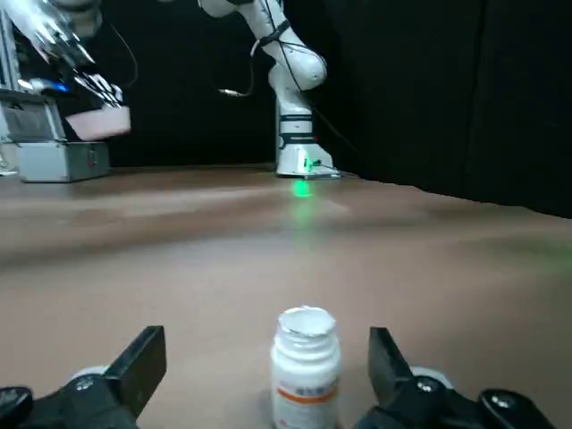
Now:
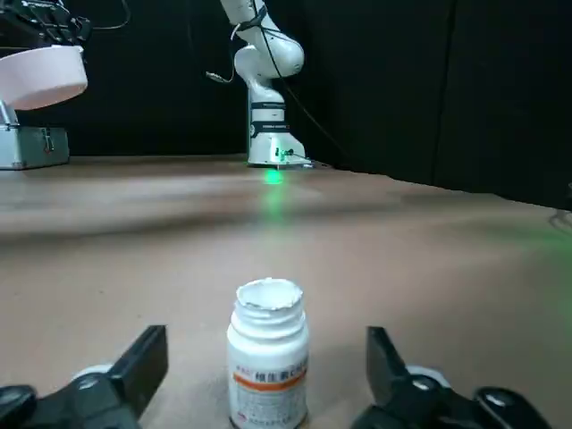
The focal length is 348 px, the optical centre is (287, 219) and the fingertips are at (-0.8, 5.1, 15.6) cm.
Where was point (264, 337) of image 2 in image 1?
[303, 359]
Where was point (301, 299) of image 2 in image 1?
[334, 328]
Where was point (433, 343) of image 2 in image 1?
[451, 360]
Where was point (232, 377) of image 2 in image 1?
[276, 390]
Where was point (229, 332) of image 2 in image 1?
[273, 352]
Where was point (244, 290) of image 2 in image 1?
[286, 317]
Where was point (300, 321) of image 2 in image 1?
[333, 346]
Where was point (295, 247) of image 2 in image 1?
[321, 261]
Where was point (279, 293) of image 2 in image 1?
[315, 322]
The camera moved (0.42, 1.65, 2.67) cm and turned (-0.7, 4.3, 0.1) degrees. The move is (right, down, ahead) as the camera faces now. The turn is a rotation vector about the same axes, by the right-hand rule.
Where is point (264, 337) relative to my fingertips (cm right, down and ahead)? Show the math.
Match in image 1: (303, 359)
Lens distortion: small
Corrected for the turn = (303, 359) rotated by (0.7, -4.3, -0.1) degrees = (277, 354)
Disparity in y = 354 - 337 = 17 px
Pixels from centre = 354 - 219 = 135 px
Depth = (focal length * move down - pixels from centre * move ahead) / disparity = (348 * 1.65 - 135 * 2.67) / 17 = (574.2 - 360.45) / 17 = 213.75 / 17 = 12.6 cm
Right of the camera = (x - centre x) * depth / focal length = (264 - 287) * 12.6 / 348 = -0.8 cm
Down from the camera = (y - centre y) * depth / focal length = (337 - 219) * 12.6 / 348 = 4.3 cm
From the fingertips = (right, down, depth) - fingertips = (-0.8, 4.3, 12.6) - (-0.8, 5.1, 15.6) = (0.0, -0.8, -3.0) cm
Between the fingers? maybe
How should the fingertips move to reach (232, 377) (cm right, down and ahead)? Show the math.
Match in image 1: (276, 390)
Lens distortion: small
Corrected for the turn = (276, 390) rotated by (0.7, -4.3, -0.1) degrees = (250, 386)
Disparity in x = 250 - 232 = 18 px
Pixels from centre = 250 - 287 = -37 px
Depth = (focal length * move right - pixels from centre * move ahead) / disparity = (348 * 0.42 - (-37) * 2.67) / 18 = (146.16 - (-98.79)) / 18 = 244.95 / 18 = 13.6 cm
Right of the camera = (x - centre x) * depth / focal length = (232 - 287) * 13.6 / 348 = -2.1 cm
Down from the camera = (y - centre y) * depth / focal length = (377 - 219) * 13.6 / 348 = 6.2 cm
From the fingertips = (right, down, depth) - fingertips = (-2.1, 6.2, 13.6) - (-0.8, 5.1, 15.6) = (-1.3, 1.1, -2.0) cm
Between the fingers? yes
